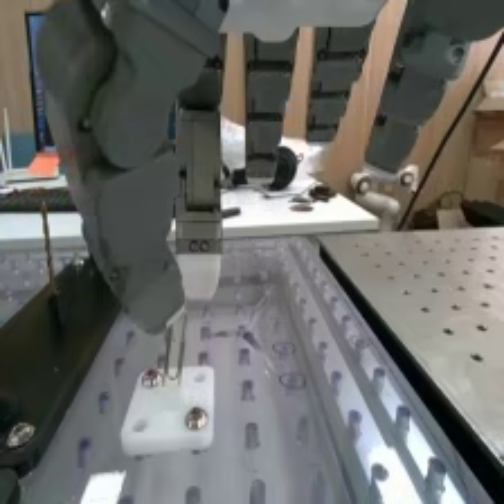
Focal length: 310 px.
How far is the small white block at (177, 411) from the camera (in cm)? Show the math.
Physical size ≈ 3.9 cm
Opposite edges: (129, 411), (212, 411)
Size in the image = 212 − 129 = 83 px
Distance from the camera = focal length × physical size / size in the image = 310 × 3.9 / 83 = 14.6 cm
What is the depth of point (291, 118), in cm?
238.7
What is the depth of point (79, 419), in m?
0.149
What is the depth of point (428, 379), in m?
0.174
